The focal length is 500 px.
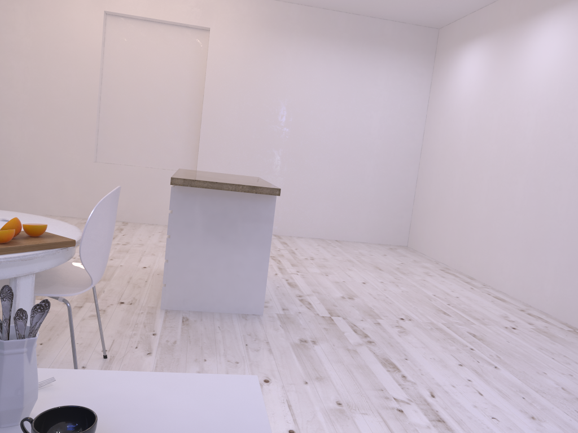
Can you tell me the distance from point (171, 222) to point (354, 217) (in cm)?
401

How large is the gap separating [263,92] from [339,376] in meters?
4.55

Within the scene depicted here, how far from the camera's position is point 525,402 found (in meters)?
2.41

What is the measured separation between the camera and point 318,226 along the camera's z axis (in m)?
6.68

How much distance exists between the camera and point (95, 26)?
19.3ft

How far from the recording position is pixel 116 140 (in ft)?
20.4

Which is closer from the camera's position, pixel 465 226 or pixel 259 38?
pixel 465 226

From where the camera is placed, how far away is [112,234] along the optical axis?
2044 mm

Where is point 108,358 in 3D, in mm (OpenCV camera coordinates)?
(-856, 671, 2367)

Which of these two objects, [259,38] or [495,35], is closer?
[495,35]

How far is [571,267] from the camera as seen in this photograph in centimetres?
393

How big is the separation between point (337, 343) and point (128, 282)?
1.65 metres

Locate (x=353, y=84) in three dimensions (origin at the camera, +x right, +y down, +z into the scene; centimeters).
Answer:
(83, -171, 650)

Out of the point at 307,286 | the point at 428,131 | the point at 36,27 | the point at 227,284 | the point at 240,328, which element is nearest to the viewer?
the point at 240,328

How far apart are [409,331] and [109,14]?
202 inches

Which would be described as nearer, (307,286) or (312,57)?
(307,286)

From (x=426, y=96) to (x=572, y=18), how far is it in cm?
256

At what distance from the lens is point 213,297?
3193 mm

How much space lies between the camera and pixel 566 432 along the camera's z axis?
2.17 metres

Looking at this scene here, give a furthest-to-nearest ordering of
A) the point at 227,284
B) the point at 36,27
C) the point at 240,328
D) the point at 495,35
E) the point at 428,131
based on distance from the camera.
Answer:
the point at 428,131 → the point at 36,27 → the point at 495,35 → the point at 227,284 → the point at 240,328

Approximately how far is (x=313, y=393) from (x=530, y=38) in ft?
13.4

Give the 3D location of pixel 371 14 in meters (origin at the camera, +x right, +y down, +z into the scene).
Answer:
(1.04, -2.55, 6.31)

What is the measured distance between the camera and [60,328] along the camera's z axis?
8.72 ft
